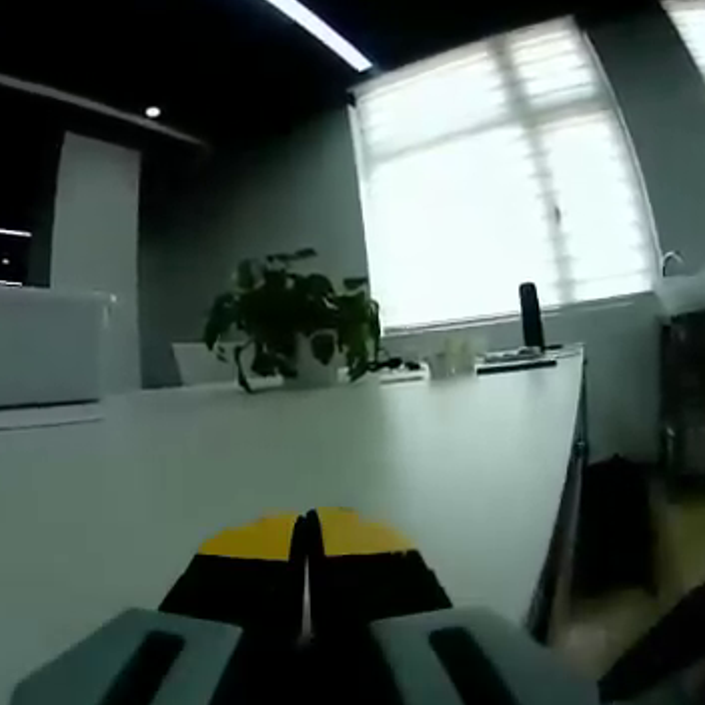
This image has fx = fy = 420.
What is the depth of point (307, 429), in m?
0.436
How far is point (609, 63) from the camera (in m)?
1.723
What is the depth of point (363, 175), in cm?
263.5
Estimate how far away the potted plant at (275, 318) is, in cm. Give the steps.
Actual size ~ 40.0 cm
Edges: (207, 324), (377, 311)
Size in the image = sqrt((377 - 207)**2 + (324 - 311)**2) = 170 px
Depth = focal length * actual size / size in the image = 420 * 40.0 / 170 = 98.8 cm
